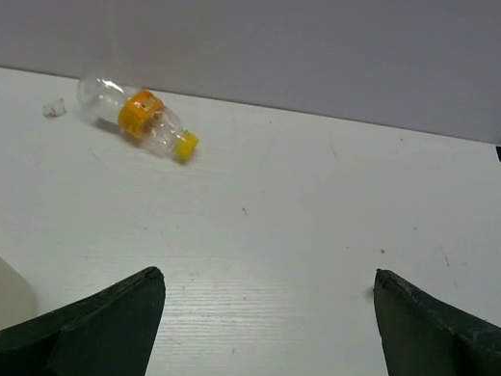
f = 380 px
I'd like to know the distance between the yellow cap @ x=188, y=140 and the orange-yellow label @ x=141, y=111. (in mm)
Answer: 62 millimeters.
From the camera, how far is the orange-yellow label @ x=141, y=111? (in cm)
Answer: 44.1 centimeters.
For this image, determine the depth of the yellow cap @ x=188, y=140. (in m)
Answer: 0.467 meters.
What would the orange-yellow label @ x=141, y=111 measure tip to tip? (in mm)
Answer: 53 millimeters.
